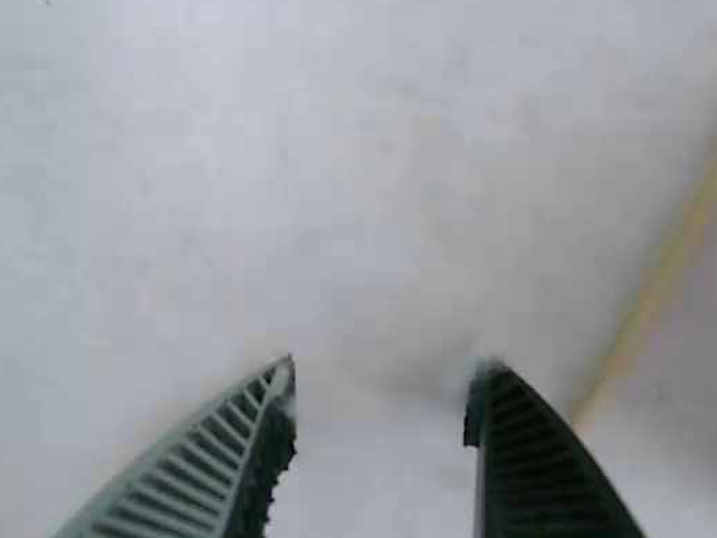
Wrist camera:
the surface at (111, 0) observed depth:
4.4 inches
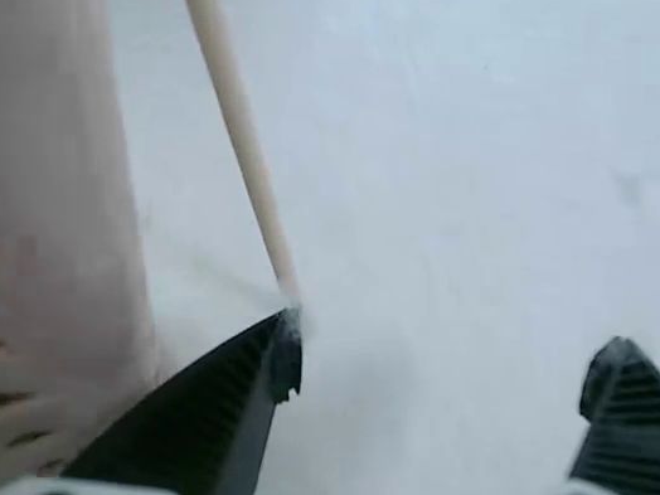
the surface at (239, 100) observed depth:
8.6 inches
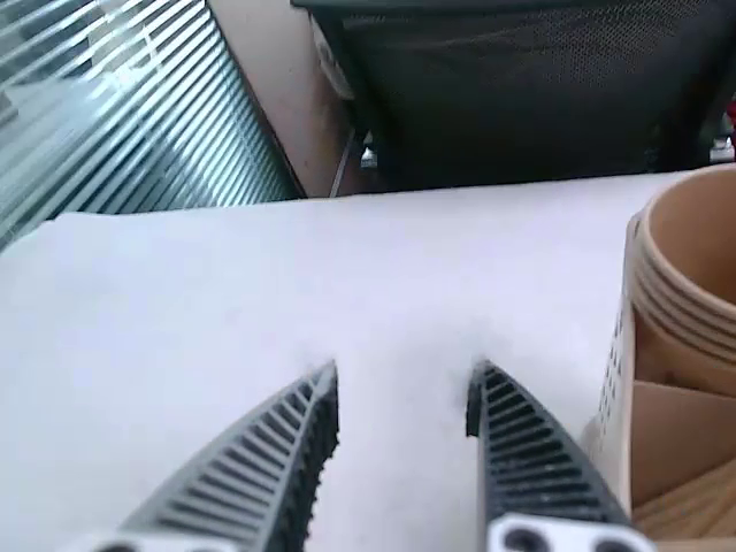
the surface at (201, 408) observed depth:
13.3 inches
